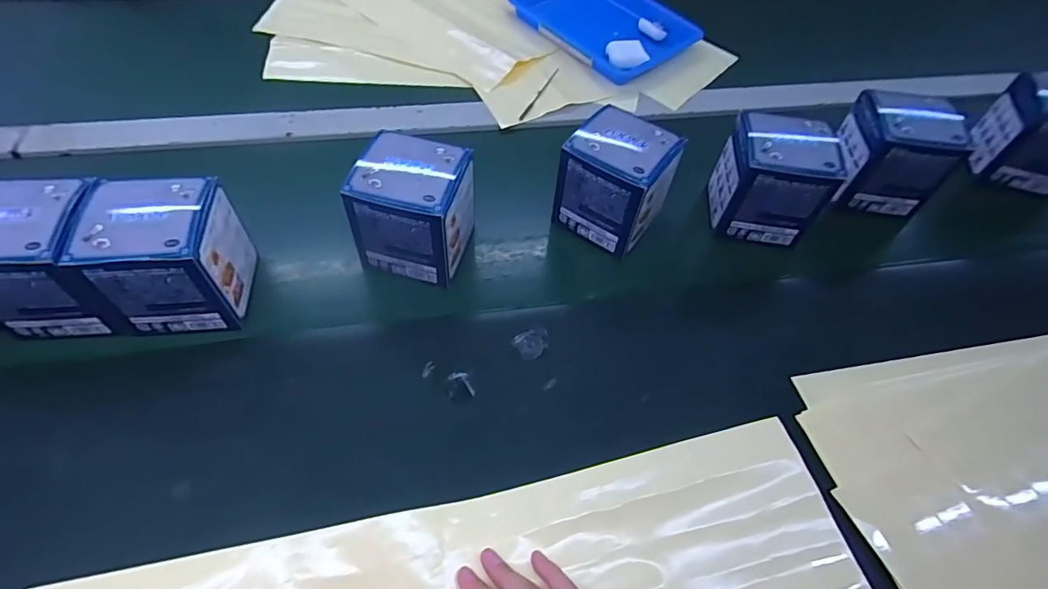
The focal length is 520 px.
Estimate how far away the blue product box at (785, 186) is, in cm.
48.0
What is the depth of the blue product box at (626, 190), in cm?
46.8
